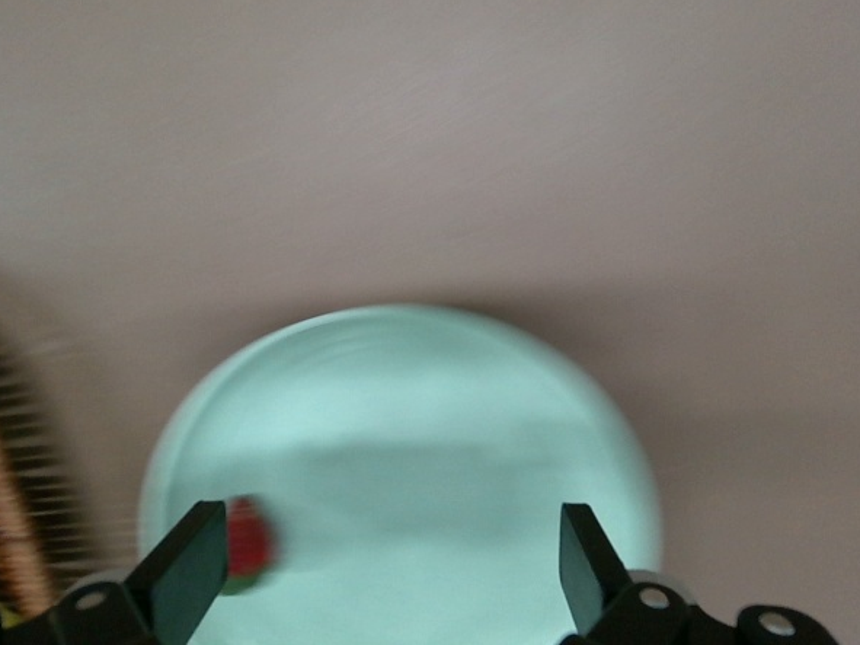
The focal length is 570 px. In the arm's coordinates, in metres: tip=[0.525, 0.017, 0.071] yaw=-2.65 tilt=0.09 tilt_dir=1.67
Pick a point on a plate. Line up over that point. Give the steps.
Plate: pixel (441, 399)
Where the gripper would land: (412, 419)
Gap right in the picture ≈ 0.012 m
Gap up in the picture ≈ 0.008 m
Picture right, in the arm's axes = (cos(yaw), sin(yaw)) = (cos(-2.65), sin(-2.65)) = (-0.882, -0.472)
Picture up, in the arm's axes = (-sin(yaw), cos(yaw)) = (0.472, -0.882)
Move = gap right × picture right + gap up × picture up = 0.012 × (-0.882, -0.472) + 0.008 × (0.472, -0.882) = (-0.007, -0.013) m
Target = tip + move = (0.525, 0.017) + (-0.007, -0.013) = (0.518, 0.004) m
Length of the move = √((-0.007)² + (-0.013)²) = 0.015 m
Lined up before moving (within 0.02 m)? 0.015 < 0.02, so yes
